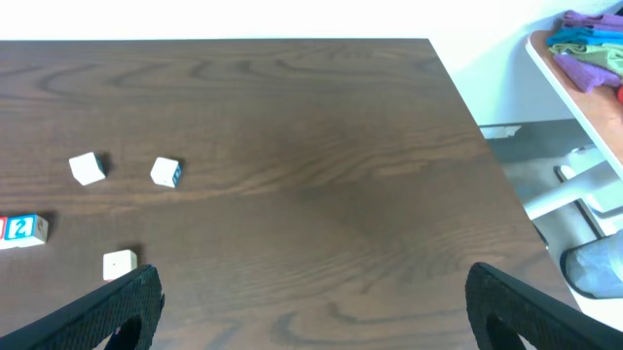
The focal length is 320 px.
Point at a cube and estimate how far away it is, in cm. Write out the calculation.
Location: (26, 227)
Endpoints: (26, 215), (26, 246)
Size in pixels = 246 - 215 = 31 px
Real size ≈ 4.0 cm
Depth = focal length × real size / size in pixels = 320 × 4.0 / 31 = 41.3 cm
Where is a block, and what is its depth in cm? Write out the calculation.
Location: (85, 164)
Endpoints: (82, 155), (91, 182)
Size in pixels = √((91 - 82)² + (182 - 155)²) = 28 px
Real size ≈ 3.9 cm
Depth = focal length × real size / size in pixels = 320 × 3.9 / 28 = 44.6 cm
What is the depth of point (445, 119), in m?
0.645
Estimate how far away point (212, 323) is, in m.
0.399
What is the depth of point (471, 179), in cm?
58.3
